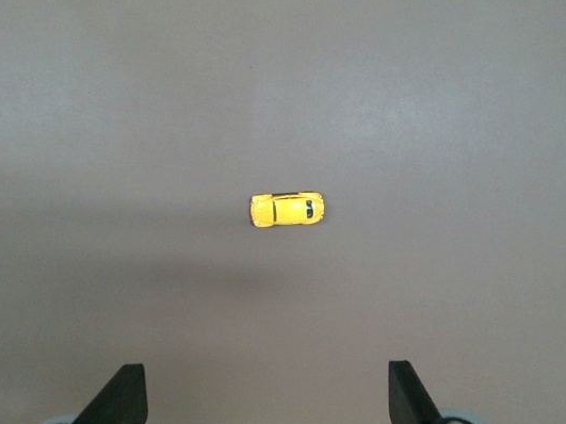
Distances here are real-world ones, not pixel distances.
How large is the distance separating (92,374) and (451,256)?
605 millimetres

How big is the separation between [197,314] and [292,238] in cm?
19.5

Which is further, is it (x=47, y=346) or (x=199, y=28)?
(x=47, y=346)

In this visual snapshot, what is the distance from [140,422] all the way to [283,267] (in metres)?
0.479

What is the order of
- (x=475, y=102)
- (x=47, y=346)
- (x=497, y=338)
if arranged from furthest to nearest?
(x=47, y=346) > (x=497, y=338) > (x=475, y=102)

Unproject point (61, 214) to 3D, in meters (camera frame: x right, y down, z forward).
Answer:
(-0.345, 0.004, 0.650)

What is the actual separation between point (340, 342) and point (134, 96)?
484 mm

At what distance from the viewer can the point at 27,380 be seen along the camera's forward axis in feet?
2.276

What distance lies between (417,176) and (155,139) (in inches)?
15.36

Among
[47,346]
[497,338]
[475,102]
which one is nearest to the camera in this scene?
[475,102]

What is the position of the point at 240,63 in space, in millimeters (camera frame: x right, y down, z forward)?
(-61, -213, 595)

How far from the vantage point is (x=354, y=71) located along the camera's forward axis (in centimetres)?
58.2

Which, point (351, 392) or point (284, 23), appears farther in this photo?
point (351, 392)

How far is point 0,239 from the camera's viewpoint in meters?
0.663

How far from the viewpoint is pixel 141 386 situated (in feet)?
0.496

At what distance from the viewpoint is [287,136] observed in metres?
0.603

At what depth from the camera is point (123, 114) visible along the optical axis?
620mm

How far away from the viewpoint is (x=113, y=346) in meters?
0.671

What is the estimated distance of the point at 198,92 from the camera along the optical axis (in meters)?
0.606

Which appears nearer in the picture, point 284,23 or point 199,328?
point 284,23

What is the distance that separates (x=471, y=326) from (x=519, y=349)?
0.272 ft

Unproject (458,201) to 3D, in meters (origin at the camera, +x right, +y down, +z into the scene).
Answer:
(0.256, -0.015, 0.591)

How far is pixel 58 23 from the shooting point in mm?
611
